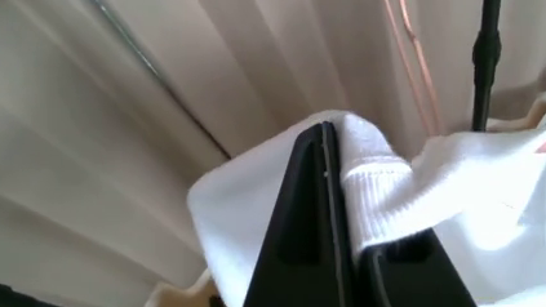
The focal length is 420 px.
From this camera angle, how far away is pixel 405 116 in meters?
1.041

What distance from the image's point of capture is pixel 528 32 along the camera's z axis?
901 mm

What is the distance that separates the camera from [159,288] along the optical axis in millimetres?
1340

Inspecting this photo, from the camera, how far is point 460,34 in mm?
859

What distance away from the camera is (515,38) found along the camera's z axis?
905mm

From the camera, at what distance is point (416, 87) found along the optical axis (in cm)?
96.1

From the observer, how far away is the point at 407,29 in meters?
0.816

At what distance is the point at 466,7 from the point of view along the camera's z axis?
80.5 cm

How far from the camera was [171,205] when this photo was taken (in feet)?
3.414
